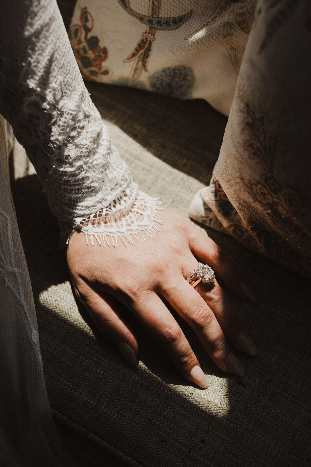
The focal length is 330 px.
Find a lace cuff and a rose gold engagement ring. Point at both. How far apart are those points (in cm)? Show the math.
Lace cuff: pixel (119, 220), depth ≈ 25.1 cm
Rose gold engagement ring: pixel (201, 275), depth ≈ 24.8 cm
Difference in the image plane ≈ 7.5 cm
Depth difference = 25.1 - 24.8 = 0.3 cm
Distance = sqrt(difference in the image plane^2 + depth difference^2) = sqrt(7.5^2 + 0.3^2) = 7.5 cm
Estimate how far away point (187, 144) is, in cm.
31.7
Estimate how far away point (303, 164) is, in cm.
17.9
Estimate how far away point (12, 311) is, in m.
0.20
